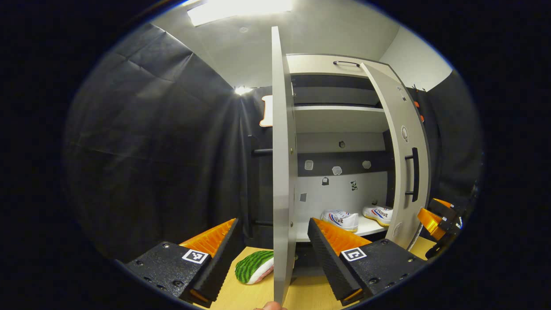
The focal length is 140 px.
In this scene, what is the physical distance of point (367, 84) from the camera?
424 mm

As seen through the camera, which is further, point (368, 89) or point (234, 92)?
point (234, 92)

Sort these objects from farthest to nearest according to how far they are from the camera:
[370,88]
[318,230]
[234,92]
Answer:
[234,92] > [370,88] > [318,230]

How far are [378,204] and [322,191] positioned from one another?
32.1 cm

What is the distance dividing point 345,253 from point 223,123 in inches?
34.10

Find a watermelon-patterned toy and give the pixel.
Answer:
(254,266)

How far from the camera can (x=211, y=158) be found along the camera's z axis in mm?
668

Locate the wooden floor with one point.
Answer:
(250, 297)

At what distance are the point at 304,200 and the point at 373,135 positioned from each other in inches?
19.69

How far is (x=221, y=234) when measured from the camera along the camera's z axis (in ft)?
0.34

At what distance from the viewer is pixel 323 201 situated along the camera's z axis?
0.58m

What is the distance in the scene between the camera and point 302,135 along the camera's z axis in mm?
648

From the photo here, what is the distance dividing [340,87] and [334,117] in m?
0.18

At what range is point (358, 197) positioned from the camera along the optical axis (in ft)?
1.82

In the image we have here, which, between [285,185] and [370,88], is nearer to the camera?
[285,185]

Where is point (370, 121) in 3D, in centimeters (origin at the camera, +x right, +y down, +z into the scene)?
(38.2, -15.4, 46.1)

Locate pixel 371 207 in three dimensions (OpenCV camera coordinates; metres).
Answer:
(0.388, 0.238, 0.434)

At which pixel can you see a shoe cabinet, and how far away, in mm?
[334, 63], 414 mm

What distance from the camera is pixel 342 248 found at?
0.07m

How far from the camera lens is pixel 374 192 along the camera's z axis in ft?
1.78
